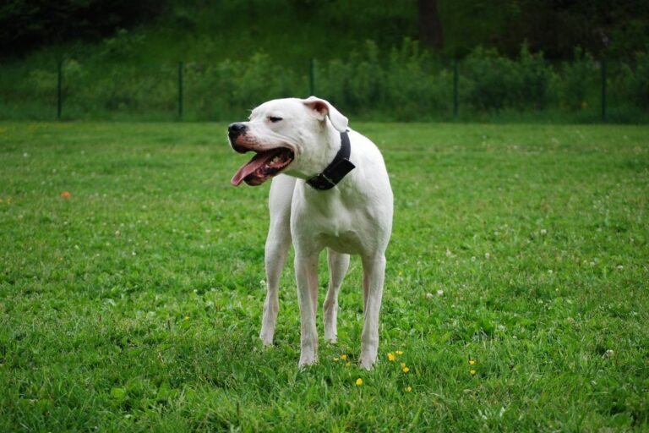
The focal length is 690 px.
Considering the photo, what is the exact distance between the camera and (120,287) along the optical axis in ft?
19.5

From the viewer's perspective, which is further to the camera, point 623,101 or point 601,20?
point 601,20

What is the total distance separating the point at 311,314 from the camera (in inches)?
171

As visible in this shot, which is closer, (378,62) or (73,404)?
(73,404)

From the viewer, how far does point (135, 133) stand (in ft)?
66.5

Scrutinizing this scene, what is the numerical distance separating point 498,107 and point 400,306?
20.5 metres

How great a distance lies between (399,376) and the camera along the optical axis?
3.91m

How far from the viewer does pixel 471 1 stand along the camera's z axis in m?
37.2

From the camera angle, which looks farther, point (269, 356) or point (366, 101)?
point (366, 101)

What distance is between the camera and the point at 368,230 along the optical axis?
4156 millimetres

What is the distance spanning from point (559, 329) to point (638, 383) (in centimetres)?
103

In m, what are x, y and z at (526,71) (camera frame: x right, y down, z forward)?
(7.10, -5.09, 24.30)

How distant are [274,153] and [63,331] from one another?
210cm

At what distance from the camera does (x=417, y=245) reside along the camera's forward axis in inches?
289

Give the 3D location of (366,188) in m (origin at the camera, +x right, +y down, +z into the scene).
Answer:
(0.25, -0.17, 4.11)

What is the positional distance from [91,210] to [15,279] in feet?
10.7

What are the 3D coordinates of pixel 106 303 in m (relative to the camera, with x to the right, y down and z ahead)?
(-1.73, 0.69, 5.52)

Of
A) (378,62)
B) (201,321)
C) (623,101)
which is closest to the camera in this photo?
(201,321)

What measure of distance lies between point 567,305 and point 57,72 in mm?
25018

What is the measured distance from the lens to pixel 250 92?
2519 cm

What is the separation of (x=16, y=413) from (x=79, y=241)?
4.23 m

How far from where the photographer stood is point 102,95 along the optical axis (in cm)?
2595

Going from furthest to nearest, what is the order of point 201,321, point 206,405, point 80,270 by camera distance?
1. point 80,270
2. point 201,321
3. point 206,405
